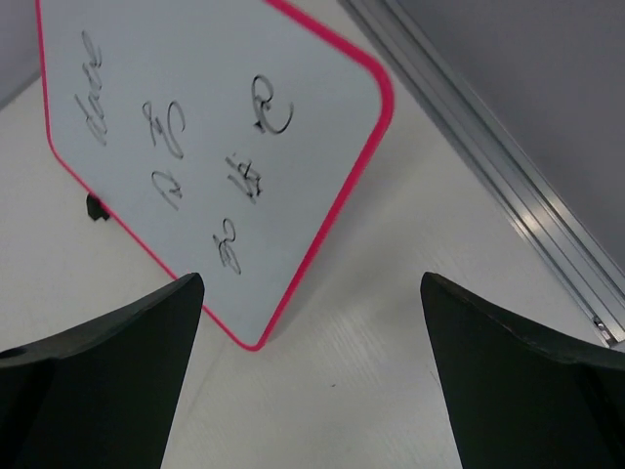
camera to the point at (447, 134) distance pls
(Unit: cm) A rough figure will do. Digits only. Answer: 38
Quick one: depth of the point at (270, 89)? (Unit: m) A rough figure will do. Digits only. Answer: 0.23
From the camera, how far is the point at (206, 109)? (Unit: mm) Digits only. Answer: 265
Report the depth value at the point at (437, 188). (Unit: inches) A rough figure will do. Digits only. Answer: 14
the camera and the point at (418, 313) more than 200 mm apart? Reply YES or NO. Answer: YES.
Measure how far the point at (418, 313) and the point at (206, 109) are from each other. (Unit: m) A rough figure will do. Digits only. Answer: 0.25
